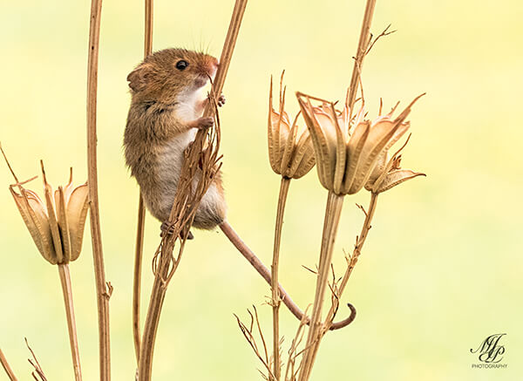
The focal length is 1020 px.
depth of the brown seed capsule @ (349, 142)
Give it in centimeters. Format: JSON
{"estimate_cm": 21}
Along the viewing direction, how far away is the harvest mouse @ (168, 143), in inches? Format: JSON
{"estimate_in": 12}
